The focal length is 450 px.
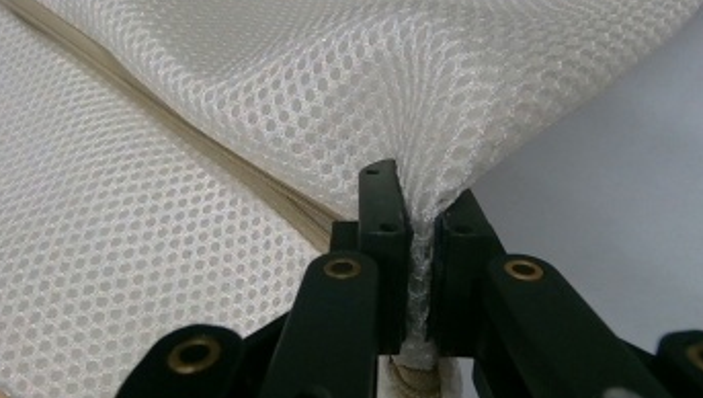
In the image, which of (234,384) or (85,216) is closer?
(234,384)

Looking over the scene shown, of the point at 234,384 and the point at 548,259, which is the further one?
the point at 548,259

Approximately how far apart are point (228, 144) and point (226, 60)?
4.0cm

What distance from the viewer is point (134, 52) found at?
170mm

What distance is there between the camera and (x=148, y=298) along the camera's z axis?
0.478ft

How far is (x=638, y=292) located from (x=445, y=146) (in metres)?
0.118

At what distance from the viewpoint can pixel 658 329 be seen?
0.504 feet

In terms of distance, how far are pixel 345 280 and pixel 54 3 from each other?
0.687 feet

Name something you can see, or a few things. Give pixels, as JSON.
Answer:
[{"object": "mesh bag", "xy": [345, 68]}]

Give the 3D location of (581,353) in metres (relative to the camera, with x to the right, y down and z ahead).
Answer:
(0.027, 0.018, 0.052)

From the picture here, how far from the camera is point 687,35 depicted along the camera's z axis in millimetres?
179

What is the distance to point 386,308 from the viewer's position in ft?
0.275

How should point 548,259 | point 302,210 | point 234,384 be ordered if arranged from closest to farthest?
point 234,384
point 302,210
point 548,259

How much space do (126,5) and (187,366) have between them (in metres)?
0.169

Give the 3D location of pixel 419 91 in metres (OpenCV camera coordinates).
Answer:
(0.015, -0.024, 0.099)

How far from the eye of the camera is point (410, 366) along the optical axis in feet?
0.303

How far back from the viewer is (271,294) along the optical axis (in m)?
0.139

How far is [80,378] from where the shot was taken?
131 millimetres
